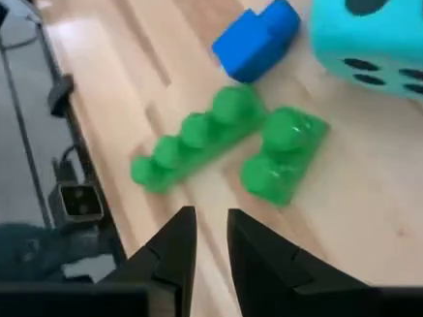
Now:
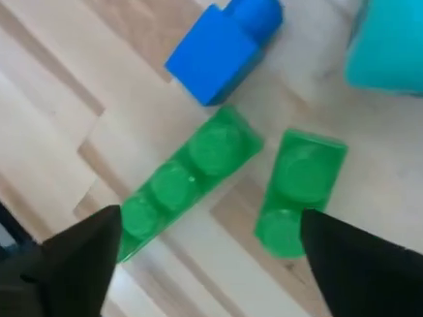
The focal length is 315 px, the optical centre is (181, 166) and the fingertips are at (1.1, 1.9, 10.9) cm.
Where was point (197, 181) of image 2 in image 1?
[211, 128]
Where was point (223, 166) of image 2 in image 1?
[230, 118]
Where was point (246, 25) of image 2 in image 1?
[270, 25]
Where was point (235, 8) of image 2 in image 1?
[266, 14]
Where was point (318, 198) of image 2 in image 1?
[289, 145]
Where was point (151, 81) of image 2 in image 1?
[206, 66]
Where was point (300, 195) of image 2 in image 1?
[278, 142]
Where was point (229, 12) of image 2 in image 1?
[262, 16]
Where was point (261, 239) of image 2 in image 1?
[243, 175]
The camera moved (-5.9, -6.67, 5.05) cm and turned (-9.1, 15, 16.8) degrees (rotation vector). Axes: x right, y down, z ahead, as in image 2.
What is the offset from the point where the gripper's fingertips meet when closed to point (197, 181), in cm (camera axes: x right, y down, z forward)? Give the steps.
Match in image 1: (211, 128)
Lens distortion: small
Corrected for the turn = (211, 128) rotated by (9.1, -15, -16.8) degrees = (108, 80)
Parallax in y = 80 - 181 = -101 px
Pixels from centre = 80 - 166 = -86 px
Depth = (focal length · move down - pixels from centre · move ahead) / parallax = (315 · (-6.67) - (-86) · 5.05) / (-101) = (-2101.05 - (-434.3)) / (-101) = -1666.75 / (-101) = 16.5 cm
Right of the camera = (x - centre x) · depth / focal length = (197 - 181) · 16.5 / 315 = 0.8 cm
Down from the camera = (y - centre y) · depth / focal length = (181 - 166) · 16.5 / 315 = 0.8 cm
From the fingertips = (right, down, depth) - fingertips = (0.8, 0.8, 16.5) - (1.1, 1.9, 10.9) = (-0.3, -1.1, 5.6) cm
If I closed now, would that point be between the fingertips? no
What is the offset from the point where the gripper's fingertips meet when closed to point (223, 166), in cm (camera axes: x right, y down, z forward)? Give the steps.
Match in image 1: (230, 118)
Lens distortion: small
Corrected for the turn = (230, 118) rotated by (9.1, -15, -16.8) degrees = (124, 65)
Parallax in y = 65 - 166 = -101 px
Pixels from centre = 65 - 166 = -101 px
Depth = (focal length · move down - pixels from centre · move ahead) / parallax = (315 · (-6.67) - (-101) · 5.05) / (-101) = (-2101.05 - (-510.05)) / (-101) = -1591 / (-101) = 15.8 cm
Right of the camera = (x - centre x) · depth / focal length = (223 - 181) · 15.8 / 315 = 2.1 cm
Down from the camera = (y - centre y) · depth / focal length = (166 - 166) · 15.8 / 315 = 0.0 cm
From the fingertips = (right, down, depth) - fingertips = (2.1, 0.0, 15.8) - (1.1, 1.9, 10.9) = (1.0, -1.9, 4.9) cm
If I closed now, would that point be between the fingertips? no
